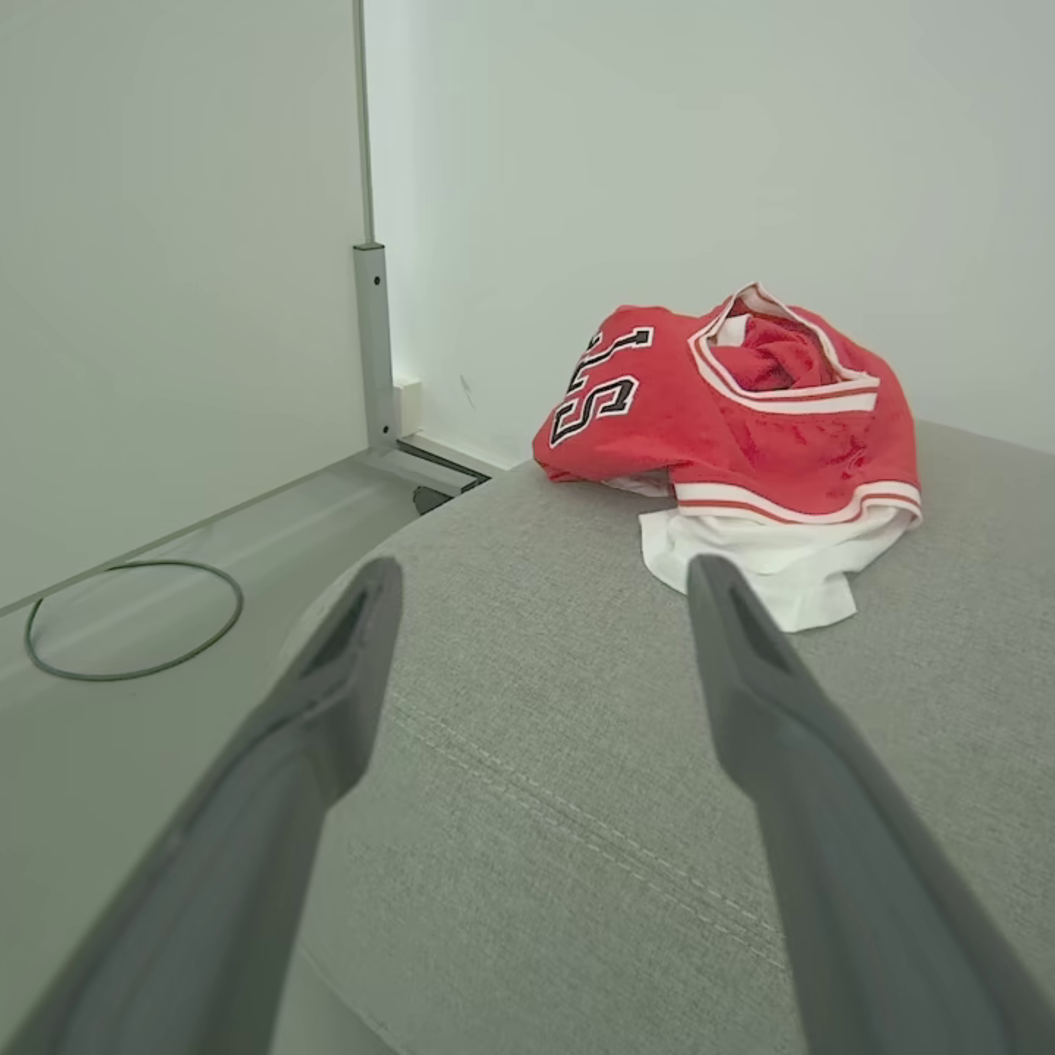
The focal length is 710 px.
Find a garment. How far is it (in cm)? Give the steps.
Location: (740, 425)
Edges: (587, 344), (887, 549)
Size in the image = √((887 - 587)² + (549 - 344)²) = 363 px
Actual size ≈ 20.3 cm
Depth = focal length × actual size / size in the image = 710 × 20.3 / 363 = 39.7 cm
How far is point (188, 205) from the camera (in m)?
0.75
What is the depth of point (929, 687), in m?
0.29
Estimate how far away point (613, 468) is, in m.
0.39
